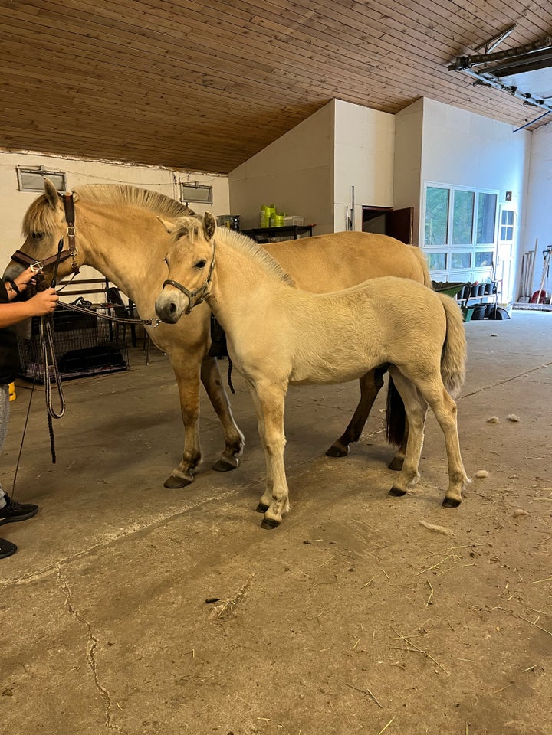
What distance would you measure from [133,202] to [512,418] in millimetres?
3291

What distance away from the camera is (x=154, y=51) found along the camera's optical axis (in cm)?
587

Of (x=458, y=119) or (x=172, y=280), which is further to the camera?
(x=458, y=119)

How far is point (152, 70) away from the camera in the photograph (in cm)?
618

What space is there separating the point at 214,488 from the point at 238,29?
220 inches

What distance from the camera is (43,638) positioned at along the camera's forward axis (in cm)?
177

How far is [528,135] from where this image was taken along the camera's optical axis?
37.8ft

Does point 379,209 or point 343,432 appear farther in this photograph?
point 379,209

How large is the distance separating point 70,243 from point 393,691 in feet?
8.29

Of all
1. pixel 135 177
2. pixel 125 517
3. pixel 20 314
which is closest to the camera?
pixel 20 314

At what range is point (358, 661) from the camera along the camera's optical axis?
1.62 metres

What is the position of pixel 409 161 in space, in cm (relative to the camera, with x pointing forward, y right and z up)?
(885, 243, 375)

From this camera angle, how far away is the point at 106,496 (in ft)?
9.52

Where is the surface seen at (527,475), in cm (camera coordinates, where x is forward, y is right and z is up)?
(298, 154, -66)

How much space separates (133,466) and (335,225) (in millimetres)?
5978

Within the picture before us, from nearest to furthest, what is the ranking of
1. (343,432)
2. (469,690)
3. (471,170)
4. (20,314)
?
(469,690)
(20,314)
(343,432)
(471,170)

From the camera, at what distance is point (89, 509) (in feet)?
9.02

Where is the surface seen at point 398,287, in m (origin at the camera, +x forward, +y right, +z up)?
(2.50, 0.63, 0.41)

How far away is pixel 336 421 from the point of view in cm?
411

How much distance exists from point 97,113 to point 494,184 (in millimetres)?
8353

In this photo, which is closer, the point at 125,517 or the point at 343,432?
the point at 125,517

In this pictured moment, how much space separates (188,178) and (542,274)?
8670 mm

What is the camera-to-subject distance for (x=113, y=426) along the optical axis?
4180 mm
